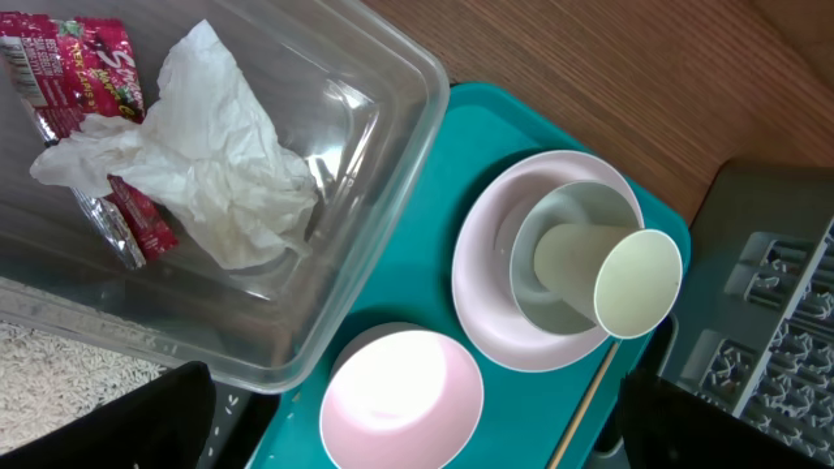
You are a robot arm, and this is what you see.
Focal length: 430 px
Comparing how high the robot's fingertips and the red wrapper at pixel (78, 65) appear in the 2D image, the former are lower.
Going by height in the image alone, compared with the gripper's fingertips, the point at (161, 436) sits lower.
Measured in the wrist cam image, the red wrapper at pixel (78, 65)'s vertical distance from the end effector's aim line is 0.056 metres up.
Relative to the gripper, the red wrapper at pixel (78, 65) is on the left.
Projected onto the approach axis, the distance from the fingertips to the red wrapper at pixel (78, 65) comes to 0.163 metres.
